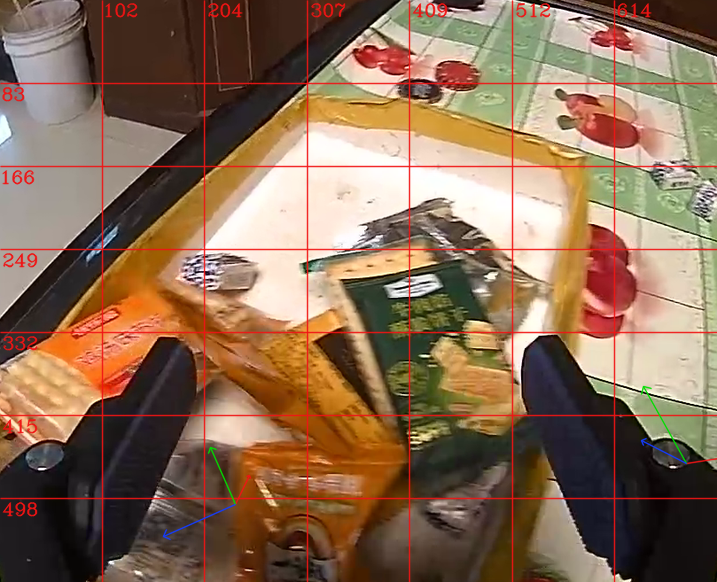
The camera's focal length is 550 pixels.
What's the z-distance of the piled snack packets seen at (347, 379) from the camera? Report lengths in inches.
8.7

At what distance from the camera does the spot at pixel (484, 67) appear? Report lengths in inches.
17.4

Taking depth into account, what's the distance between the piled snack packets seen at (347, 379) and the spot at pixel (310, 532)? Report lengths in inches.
2.6

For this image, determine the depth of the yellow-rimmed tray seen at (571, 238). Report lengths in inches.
10.0

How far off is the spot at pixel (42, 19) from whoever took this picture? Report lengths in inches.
57.3

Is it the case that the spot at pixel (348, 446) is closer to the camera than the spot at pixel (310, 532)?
No

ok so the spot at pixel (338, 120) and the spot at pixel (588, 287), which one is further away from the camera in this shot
spot at pixel (338, 120)

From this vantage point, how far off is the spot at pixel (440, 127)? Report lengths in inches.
12.3

